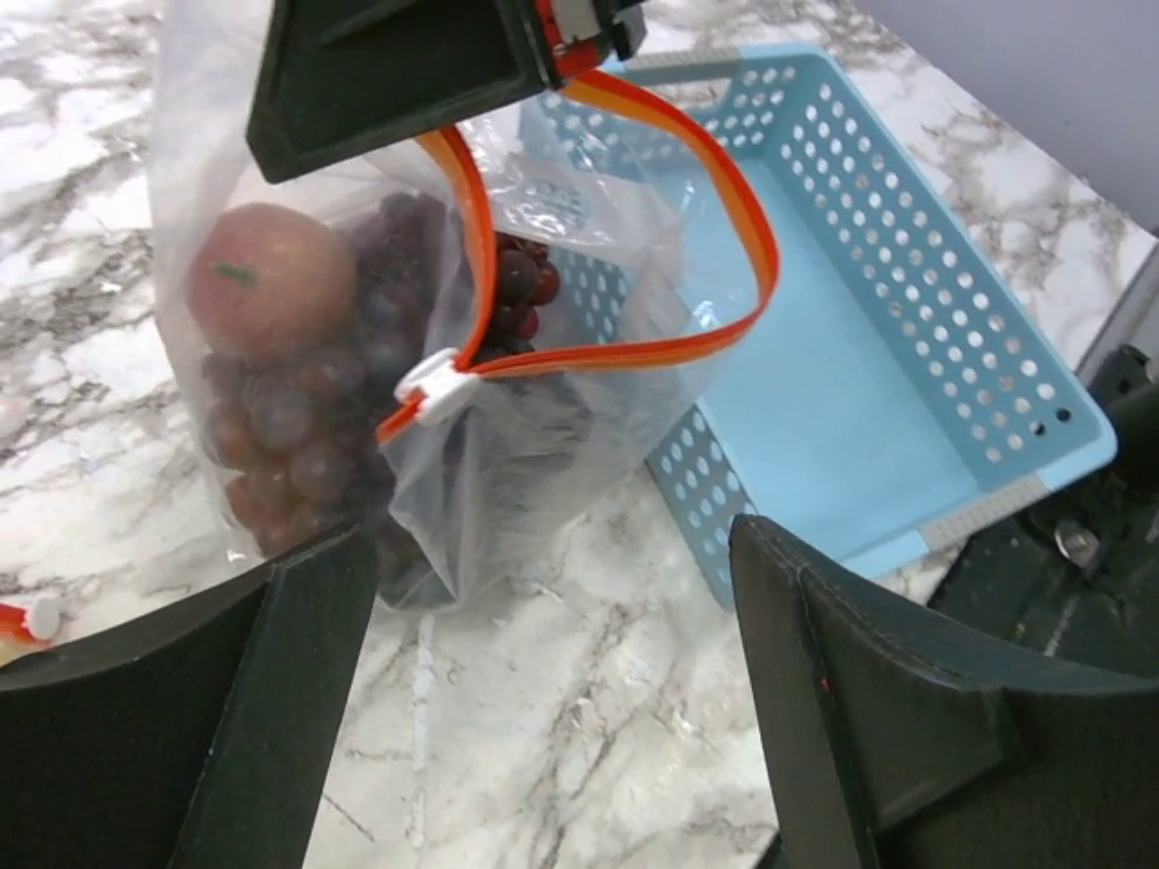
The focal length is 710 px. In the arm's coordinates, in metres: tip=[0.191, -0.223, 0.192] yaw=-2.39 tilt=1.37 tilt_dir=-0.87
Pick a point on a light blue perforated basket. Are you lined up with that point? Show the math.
Light blue perforated basket: at (895, 408)
Spot straight below the gripper: (472, 681)
Error right in the picture ≈ 0.241 m
Error up in the picture ≈ 0.165 m
Picture right, in the arm's axes = (cos(yaw), sin(yaw)) = (cos(-2.39), sin(-2.39)) = (-0.731, -0.683)
Picture up, in the arm's axes = (-sin(yaw), cos(yaw)) = (0.683, -0.731)
Move = error right × picture right + error up × picture up = 0.241 × (-0.731, -0.683) + 0.165 × (0.683, -0.731) = (-0.063, -0.285) m
Goal = tip + move = (0.191, -0.223) + (-0.063, -0.285) = (0.128, -0.508) m
Distance to move = √((-0.063)² + (-0.285)²) = 0.292 m
Lined up (within 0.02 m)? 0.292 ≥ 0.02, so no
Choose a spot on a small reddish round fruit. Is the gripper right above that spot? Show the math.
Small reddish round fruit: at (272, 281)
Spot straight below the gripper: (472, 681)
Error right in the picture ≈ -0.081 m
Error up in the picture ≈ 0.098 m
Picture right, in the arm's axes = (cos(yaw), sin(yaw)) = (cos(-2.39), sin(-2.39)) = (-0.731, -0.683)
Picture up, in the arm's axes = (-sin(yaw), cos(yaw)) = (0.683, -0.731)
Move = error right × picture right + error up × picture up = -0.081 × (-0.731, -0.683) + 0.098 × (0.683, -0.731) = (0.126, -0.016) m
Goal = tip + move = (0.191, -0.223) + (0.126, -0.016) = (0.317, -0.239) m
Distance to move = √(0.126² + (-0.016)²) = 0.127 m
Lined up (within 0.02 m)? 0.127 ≥ 0.02, so no
